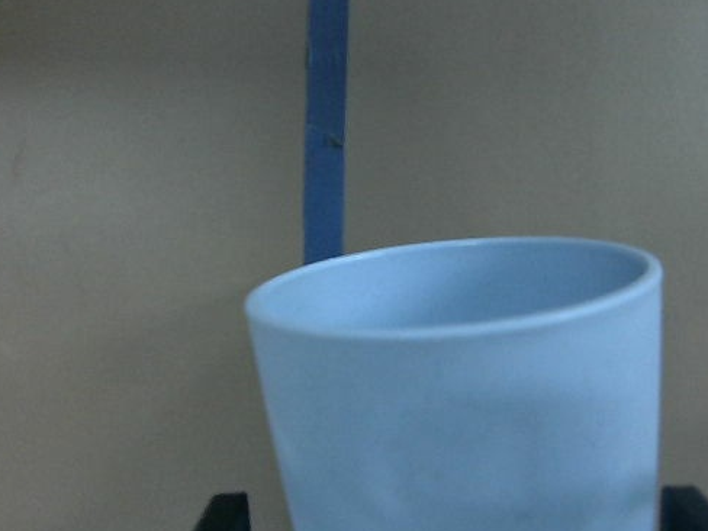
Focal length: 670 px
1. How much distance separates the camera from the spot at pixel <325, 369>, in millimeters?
144 millimeters
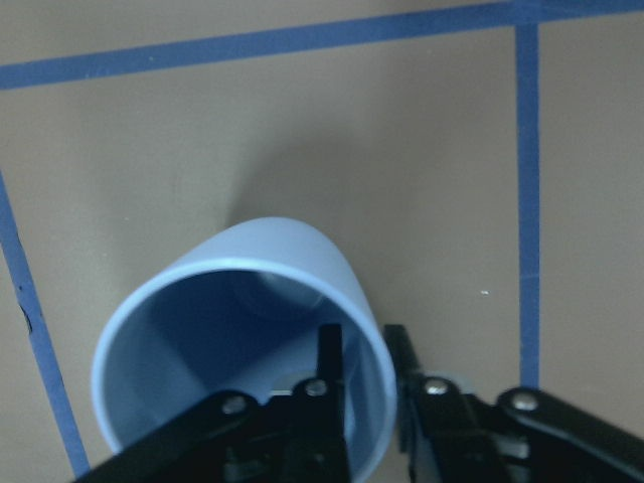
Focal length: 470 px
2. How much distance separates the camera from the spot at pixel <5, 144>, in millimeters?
206 millimeters
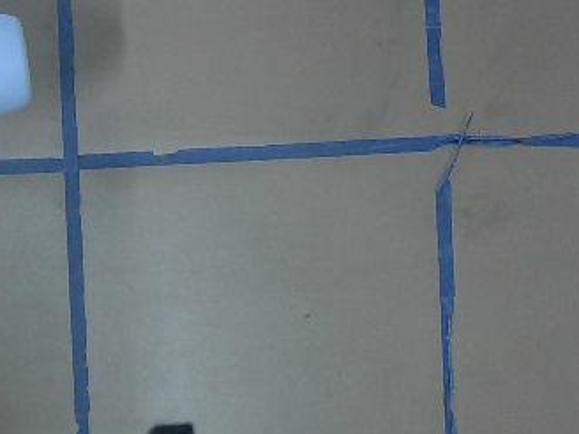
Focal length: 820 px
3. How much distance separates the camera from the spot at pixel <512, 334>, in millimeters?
534 millimeters
